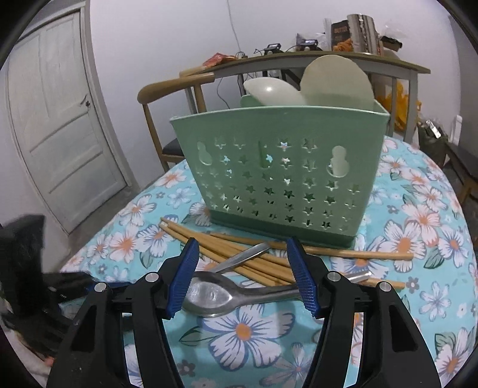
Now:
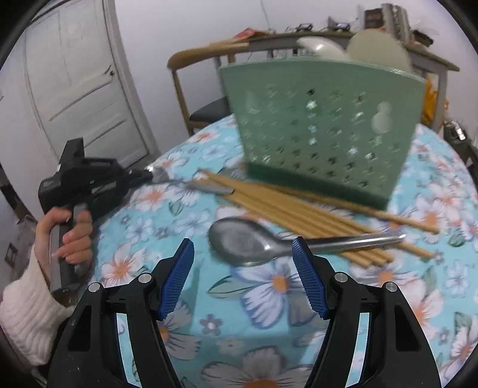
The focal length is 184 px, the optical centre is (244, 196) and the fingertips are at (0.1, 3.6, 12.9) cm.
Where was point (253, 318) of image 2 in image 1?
[221, 362]
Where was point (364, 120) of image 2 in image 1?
[319, 166]
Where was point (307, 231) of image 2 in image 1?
[268, 279]
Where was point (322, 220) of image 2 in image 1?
[282, 268]
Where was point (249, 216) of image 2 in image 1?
[212, 267]
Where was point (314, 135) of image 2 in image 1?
[268, 184]
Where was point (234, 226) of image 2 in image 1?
[198, 279]
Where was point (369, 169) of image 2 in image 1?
[329, 211]
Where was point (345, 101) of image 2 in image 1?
[296, 149]
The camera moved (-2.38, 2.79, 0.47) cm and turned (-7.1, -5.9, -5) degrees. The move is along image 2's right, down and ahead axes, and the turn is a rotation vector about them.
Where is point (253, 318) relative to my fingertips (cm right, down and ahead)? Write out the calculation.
Same point in image 1: (221, 362)
Lens distortion: too large to triangulate
Estimated depth ≈ 11.1 cm
Right of the camera ≈ 0.7 cm
Down from the camera ≈ 8.7 cm
From the fingertips = (right, down, depth) − fingertips = (0.7, 8.7, 11.1) − (0.1, 3.6, 12.9) = (0.6, 5.1, -1.8) cm
Is that point where the fingertips would close? no
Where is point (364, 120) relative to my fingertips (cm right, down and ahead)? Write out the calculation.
Same point in image 1: (319, 166)
Lens distortion: too large to triangulate
Estimated depth ≈ 11.2 cm
Right of the camera ≈ 9.4 cm
Down from the camera ≈ -5.9 cm
From the fingertips = (right, down, depth) − fingertips = (9.4, -5.9, 11.2) − (0.1, 3.6, 12.9) = (9.3, -9.5, -1.7) cm
Is that point where the fingertips would close? no
